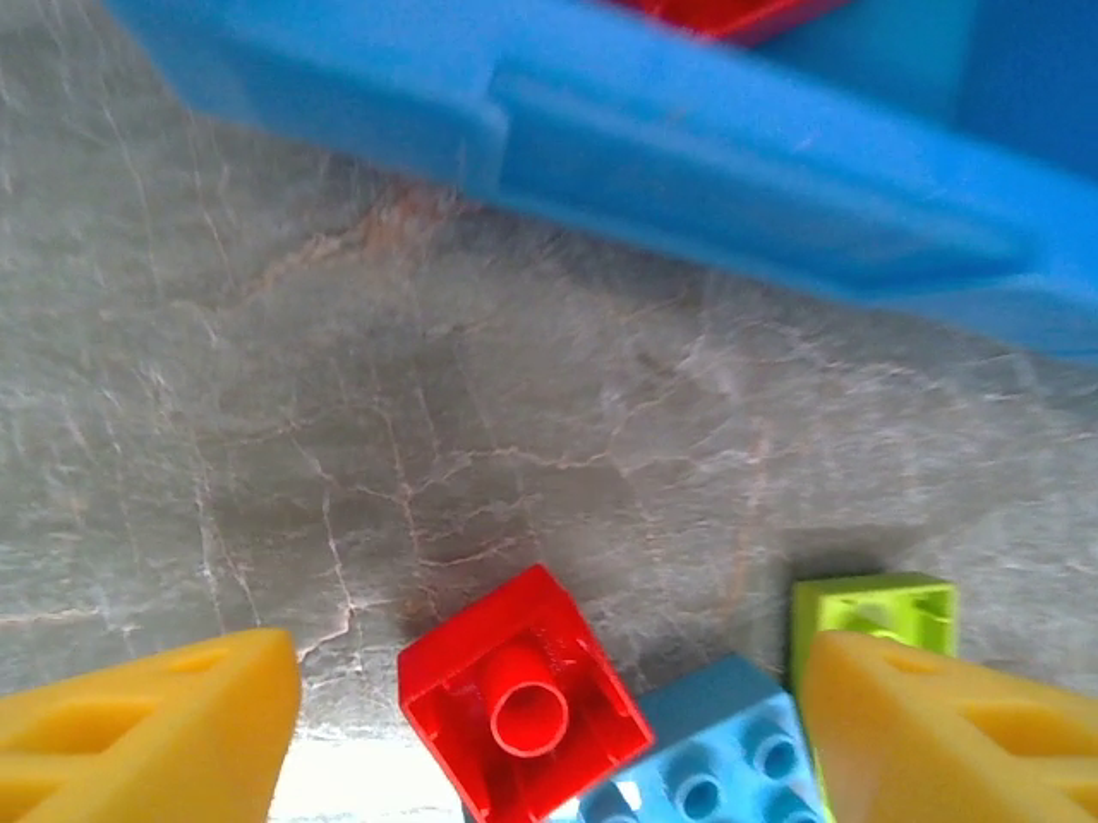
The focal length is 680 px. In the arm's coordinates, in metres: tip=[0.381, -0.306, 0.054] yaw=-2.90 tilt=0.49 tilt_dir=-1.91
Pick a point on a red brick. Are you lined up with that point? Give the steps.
Red brick: at (524, 695)
Going straight down, the gripper lands at: (518, 617)
Error right in the picture ≈ 0.002 m
Error up in the picture ≈ -0.014 m
Picture right, in the arm's axes = (cos(yaw), sin(yaw)) = (cos(-2.90), sin(-2.90)) = (-0.971, -0.239)
Picture up, in the arm's axes = (-sin(yaw), cos(yaw)) = (0.239, -0.971)
Move = error right × picture right + error up × picture up = 0.002 × (-0.971, -0.239) + (-0.014) × (0.239, -0.971) = (-0.005, 0.013) m
Target = tip + move = (0.381, -0.306) + (-0.005, 0.013) = (0.376, -0.293) m
Length of the move = √((-0.005)² + 0.013²) = 0.014 m
Lined up (within 0.02 m)? 0.014 < 0.02, so yes
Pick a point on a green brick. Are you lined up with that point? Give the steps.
Green brick: at (877, 614)
Going straight down, the gripper lands at: (518, 617)
Error right in the picture ≈ 0.078 m
Error up in the picture ≈ -0.010 m
Picture right, in the arm's axes = (cos(yaw), sin(yaw)) = (cos(-2.90), sin(-2.90)) = (-0.971, -0.239)
Picture up, in the arm's axes = (-sin(yaw), cos(yaw)) = (0.239, -0.971)
Move = error right × picture right + error up × picture up = 0.078 × (-0.971, -0.239) + (-0.010) × (0.239, -0.971) = (-0.078, -0.009) m
Target = tip + move = (0.381, -0.306) + (-0.078, -0.009) = (0.303, -0.315) m
Length of the move = √((-0.078)² + (-0.009)²) = 0.079 m
Lined up (within 0.02 m)? 0.079 ≥ 0.02, so no
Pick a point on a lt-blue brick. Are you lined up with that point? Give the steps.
Lt-blue brick: at (711, 763)
Going straight down, the gripper lands at: (518, 617)
Error right in the picture ≈ 0.036 m
Error up in the picture ≈ -0.030 m
Picture right, in the arm's axes = (cos(yaw), sin(yaw)) = (cos(-2.90), sin(-2.90)) = (-0.971, -0.239)
Picture up, in the arm's axes = (-sin(yaw), cos(yaw)) = (0.239, -0.971)
Move = error right × picture right + error up × picture up = 0.036 × (-0.971, -0.239) + (-0.030) × (0.239, -0.971) = (-0.042, 0.021) m
Target = tip + move = (0.381, -0.306) + (-0.042, 0.021) = (0.339, -0.285) m
Length of the move = √((-0.042)² + 0.021²) = 0.047 m
Lined up (within 0.02 m)? 0.047 ≥ 0.02, so no
